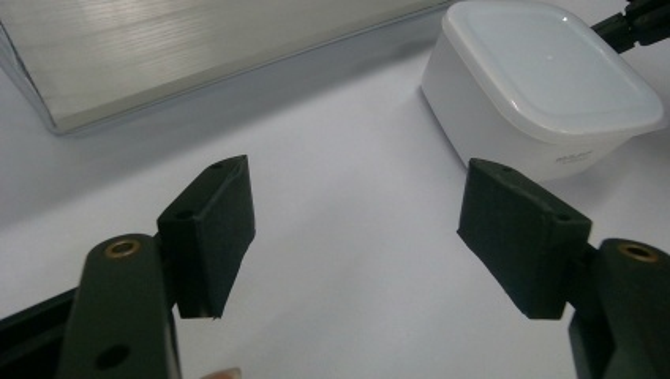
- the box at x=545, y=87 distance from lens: 20 cm
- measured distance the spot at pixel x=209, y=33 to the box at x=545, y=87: 23 cm
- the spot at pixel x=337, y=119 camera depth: 24 cm
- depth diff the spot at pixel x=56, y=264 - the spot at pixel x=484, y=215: 6 cm
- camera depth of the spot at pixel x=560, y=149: 19 cm
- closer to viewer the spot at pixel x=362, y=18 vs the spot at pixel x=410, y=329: the spot at pixel x=410, y=329
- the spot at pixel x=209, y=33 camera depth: 25 cm
